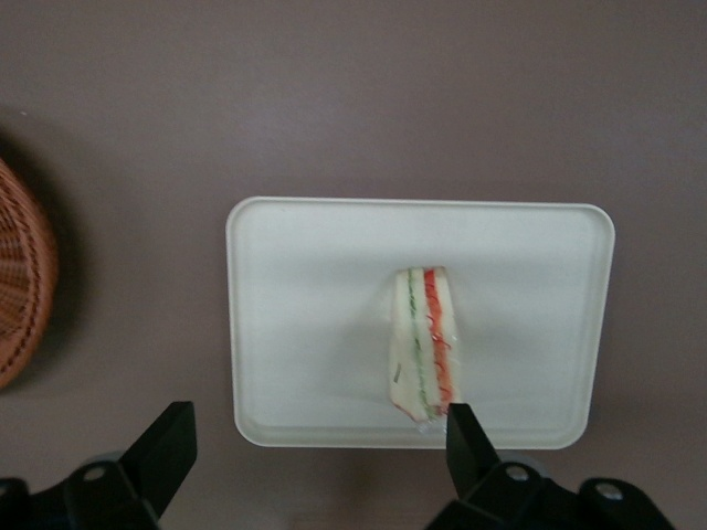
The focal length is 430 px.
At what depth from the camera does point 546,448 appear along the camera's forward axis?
18.42 inches

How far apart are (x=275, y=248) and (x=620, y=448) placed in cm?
43.6

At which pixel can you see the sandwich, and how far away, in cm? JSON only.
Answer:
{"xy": [422, 341], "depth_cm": 37.6}

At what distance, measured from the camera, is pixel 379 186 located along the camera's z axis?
0.412 meters

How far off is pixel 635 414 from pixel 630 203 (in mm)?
231

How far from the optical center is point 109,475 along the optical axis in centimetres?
10.3

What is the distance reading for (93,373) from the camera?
450 mm

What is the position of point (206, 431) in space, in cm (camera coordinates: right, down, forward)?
(-16.4, 17.5, 46.6)

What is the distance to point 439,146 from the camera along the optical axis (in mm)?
404

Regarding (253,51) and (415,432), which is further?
(415,432)

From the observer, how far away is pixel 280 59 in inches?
15.27

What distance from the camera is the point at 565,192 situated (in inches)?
16.27

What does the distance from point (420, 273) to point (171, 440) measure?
32.0 cm

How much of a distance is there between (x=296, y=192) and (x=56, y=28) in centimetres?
25.5

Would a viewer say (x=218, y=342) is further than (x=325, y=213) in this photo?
Yes

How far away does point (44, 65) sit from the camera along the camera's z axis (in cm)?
38.8

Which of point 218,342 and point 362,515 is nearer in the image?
point 218,342

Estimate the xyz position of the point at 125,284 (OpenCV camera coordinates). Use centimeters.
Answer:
(-23.3, 1.4, 43.0)
